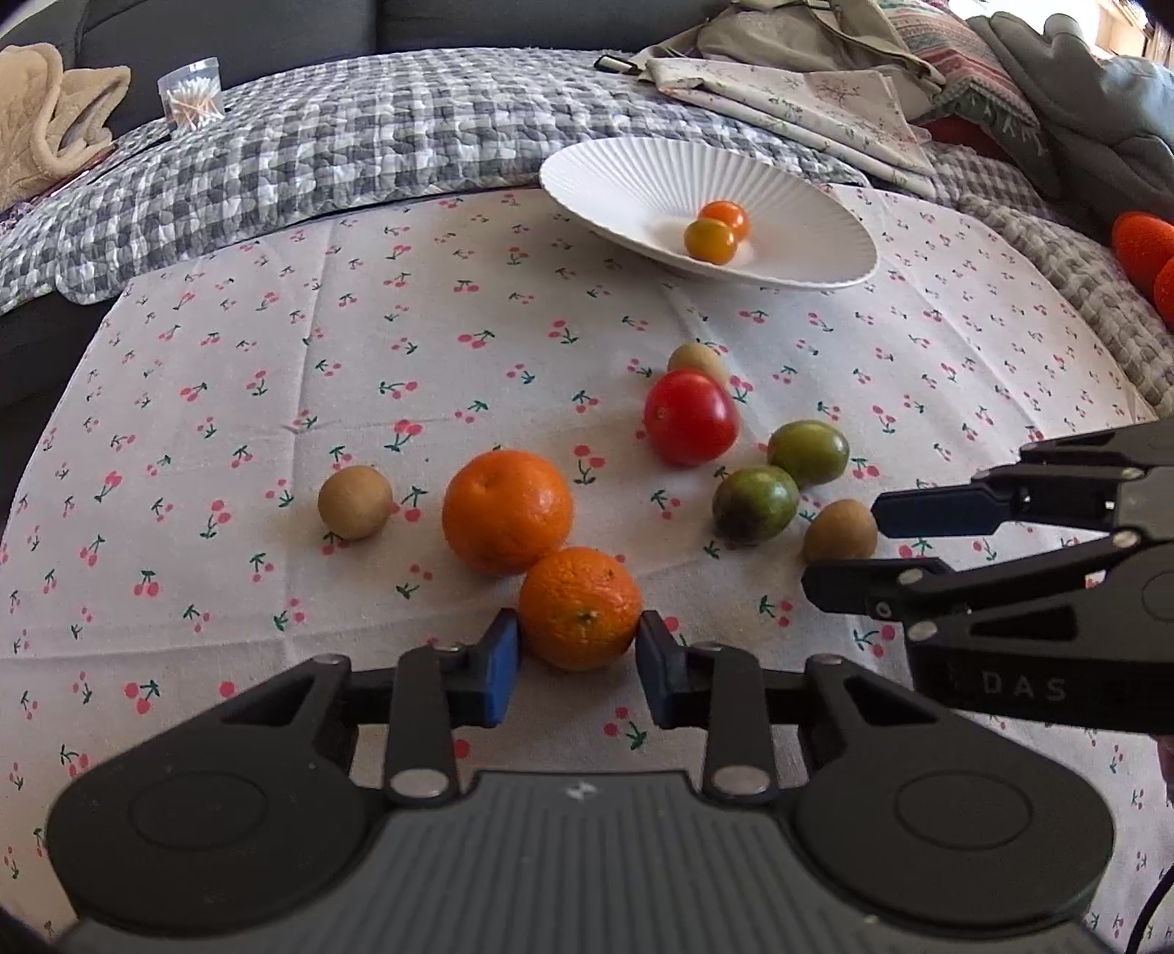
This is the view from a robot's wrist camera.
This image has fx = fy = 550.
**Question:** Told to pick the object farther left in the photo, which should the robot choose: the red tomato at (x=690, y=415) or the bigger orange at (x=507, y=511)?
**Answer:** the bigger orange

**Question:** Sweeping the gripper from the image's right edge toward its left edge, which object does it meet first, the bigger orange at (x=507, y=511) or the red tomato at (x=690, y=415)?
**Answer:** the red tomato

